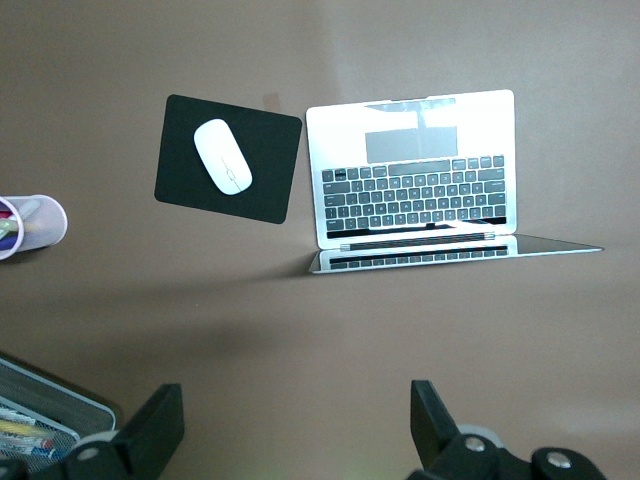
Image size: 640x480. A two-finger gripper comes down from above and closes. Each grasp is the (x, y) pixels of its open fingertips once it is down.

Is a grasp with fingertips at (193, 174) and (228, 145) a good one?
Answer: No

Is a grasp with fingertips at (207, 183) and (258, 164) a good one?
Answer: Yes

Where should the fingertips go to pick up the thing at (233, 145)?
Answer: [[202, 169], [247, 146]]

